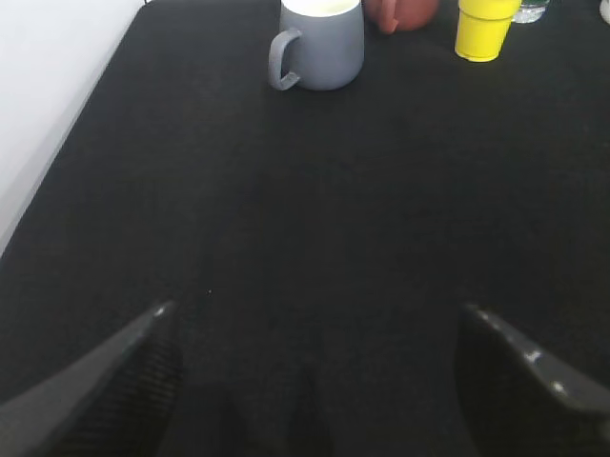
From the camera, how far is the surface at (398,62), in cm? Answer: 51.6 centimetres
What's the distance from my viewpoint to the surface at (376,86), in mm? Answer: 487 millimetres
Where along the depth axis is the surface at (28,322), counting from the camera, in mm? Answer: 317 millimetres
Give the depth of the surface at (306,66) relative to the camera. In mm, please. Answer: 469 millimetres
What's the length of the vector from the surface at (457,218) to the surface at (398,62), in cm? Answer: 22.8 centimetres
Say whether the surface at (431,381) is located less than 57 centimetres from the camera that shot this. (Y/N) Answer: Y
